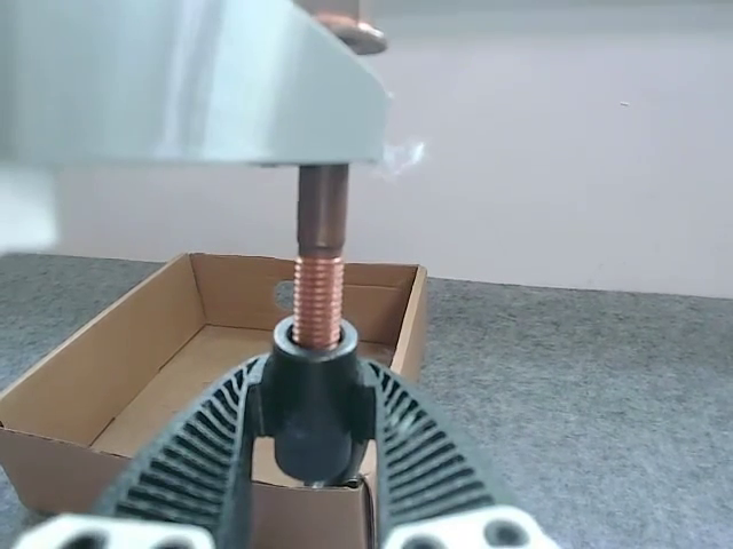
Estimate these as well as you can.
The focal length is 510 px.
how far between point [352, 281] and the black sleeve @ [312, 400]
Give it in centimetres. Answer: 27.6 centimeters
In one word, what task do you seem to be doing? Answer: Assembly
I need to know which is nearer the camera, point [352, 281] or point [487, 520]. Answer: point [487, 520]
Work out how far the black sleeve @ [312, 400] is from the camera's viewpoint. Give it in centimetres. Answer: 10.6 centimeters
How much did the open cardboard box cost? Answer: I can't tell the box's price from this photo.
Point [526, 197] or point [119, 236]: which one is farther away from the camera? Answer: point [119, 236]
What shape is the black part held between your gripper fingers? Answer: Roughly cylindrical
